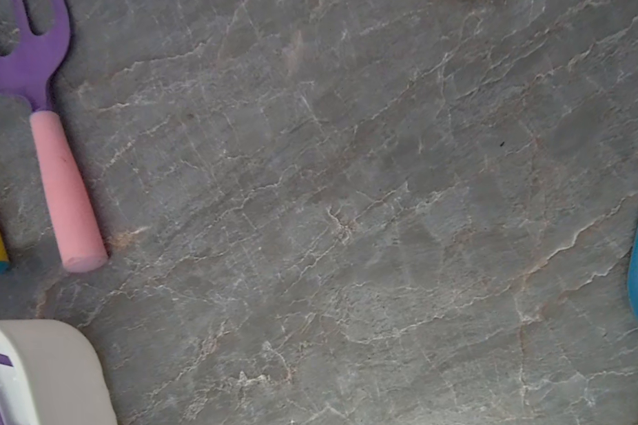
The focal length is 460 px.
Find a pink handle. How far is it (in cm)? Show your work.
Location: (80, 242)
Endpoints: (37, 112), (89, 271)
Span in the image = sqrt((89 - 37)^2 + (271 - 112)^2) = 167 px
Actual span ≈ 10.6 cm
Distance = focal length * actual span / span in the image = 460 * 10.6 / 167 = 29.2 cm
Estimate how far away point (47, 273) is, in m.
0.33
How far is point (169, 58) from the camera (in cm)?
30.4
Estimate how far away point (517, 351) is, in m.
0.26
